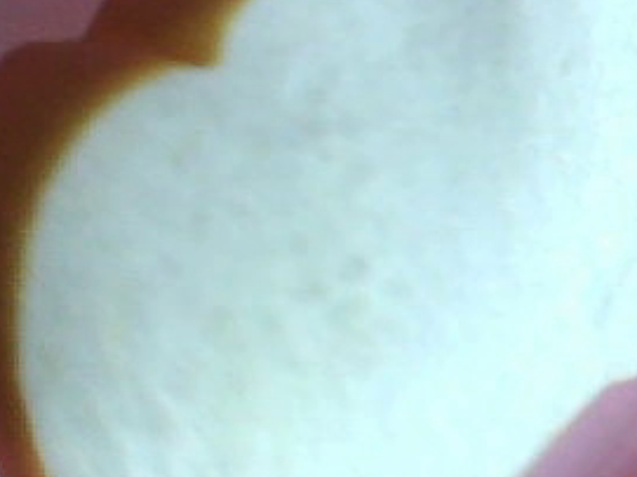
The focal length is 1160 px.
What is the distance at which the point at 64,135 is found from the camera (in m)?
0.13

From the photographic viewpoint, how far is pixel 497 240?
165 millimetres

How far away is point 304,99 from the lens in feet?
0.47

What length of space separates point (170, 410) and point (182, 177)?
0.094 feet

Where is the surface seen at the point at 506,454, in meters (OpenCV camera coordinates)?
(0.029, 0.033, 0.179)

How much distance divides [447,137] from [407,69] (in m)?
0.01

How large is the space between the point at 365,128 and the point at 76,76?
0.123 feet

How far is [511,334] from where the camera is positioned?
17.2 centimetres

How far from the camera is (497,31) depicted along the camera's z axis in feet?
0.51

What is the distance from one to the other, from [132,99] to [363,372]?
0.05m

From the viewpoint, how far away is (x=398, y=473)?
0.17 metres

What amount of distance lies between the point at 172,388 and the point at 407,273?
0.119ft

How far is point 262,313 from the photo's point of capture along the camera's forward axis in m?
0.15

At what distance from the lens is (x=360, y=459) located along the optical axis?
16.1cm

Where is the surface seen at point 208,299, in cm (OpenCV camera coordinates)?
(-1.3, 0.7, 14.1)

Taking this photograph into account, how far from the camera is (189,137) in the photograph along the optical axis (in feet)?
0.44

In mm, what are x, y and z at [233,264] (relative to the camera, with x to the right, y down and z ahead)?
(-10, 3, 142)
